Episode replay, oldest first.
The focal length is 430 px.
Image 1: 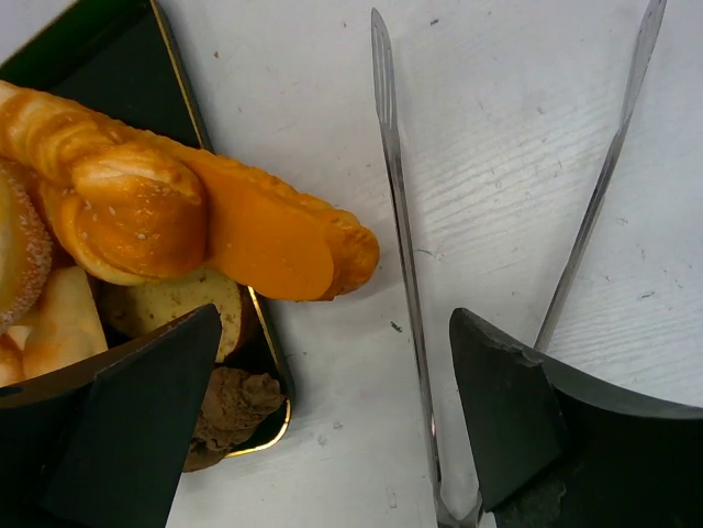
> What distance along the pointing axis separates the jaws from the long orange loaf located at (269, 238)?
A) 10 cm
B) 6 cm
B)
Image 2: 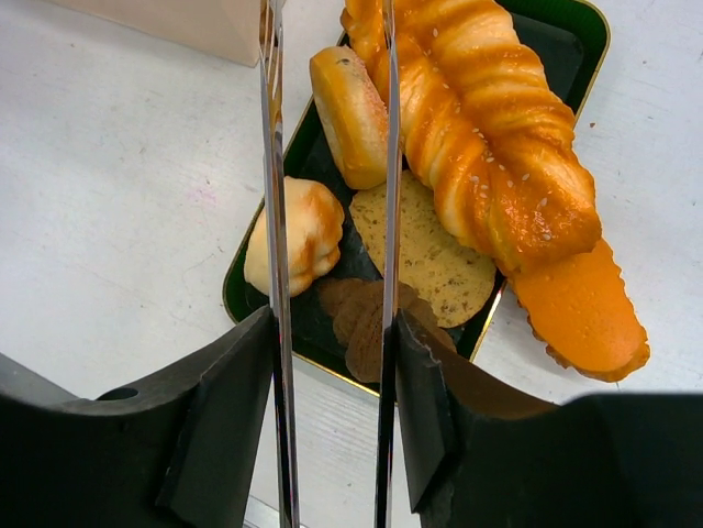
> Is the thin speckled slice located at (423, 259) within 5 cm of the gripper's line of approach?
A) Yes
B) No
B)
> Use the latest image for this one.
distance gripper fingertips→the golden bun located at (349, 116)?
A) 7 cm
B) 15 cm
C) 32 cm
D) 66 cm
B)
